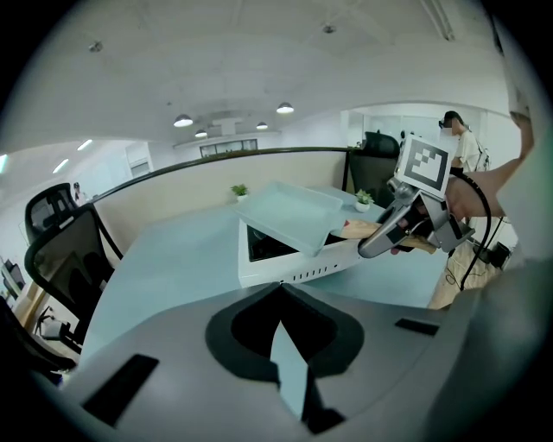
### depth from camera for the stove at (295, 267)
0.228m

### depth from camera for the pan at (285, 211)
0.314m

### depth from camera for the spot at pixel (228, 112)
4.693m

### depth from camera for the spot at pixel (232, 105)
4.146m

